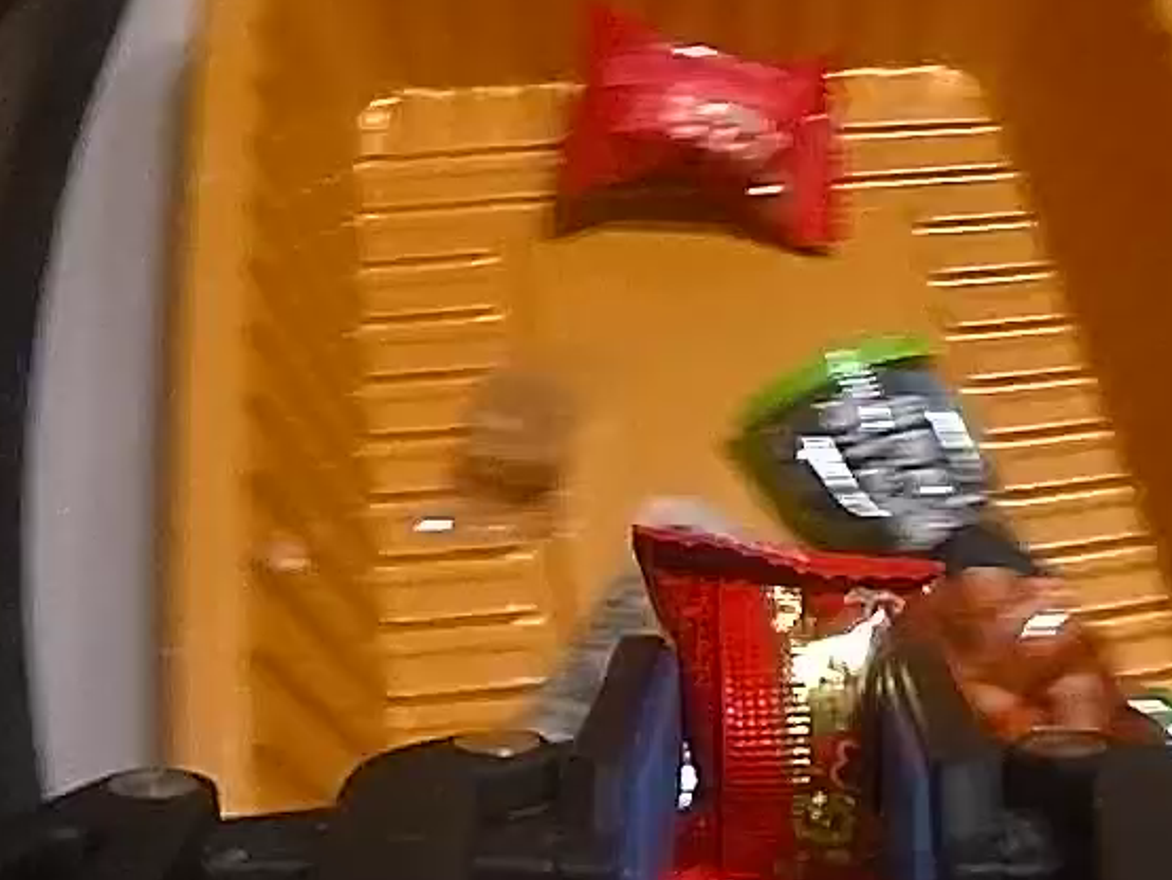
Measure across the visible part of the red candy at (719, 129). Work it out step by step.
True span ≈ 6.1 cm
Edges: (574, 109), (834, 145)
Apparent span = sqrt((834 - 574)^2 + (145 - 109)^2) = 262 px
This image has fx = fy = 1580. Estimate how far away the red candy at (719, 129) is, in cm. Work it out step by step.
Distance = focal length * true span / apparent span = 1580 * 6.1 / 262 = 36.8 cm
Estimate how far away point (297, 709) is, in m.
0.24
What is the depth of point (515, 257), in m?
0.36
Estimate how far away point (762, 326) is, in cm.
35.3
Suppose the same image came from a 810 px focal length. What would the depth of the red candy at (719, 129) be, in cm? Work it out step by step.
Distance = focal length * true span / apparent span = 810 * 6.1 / 262 = 18.9 cm
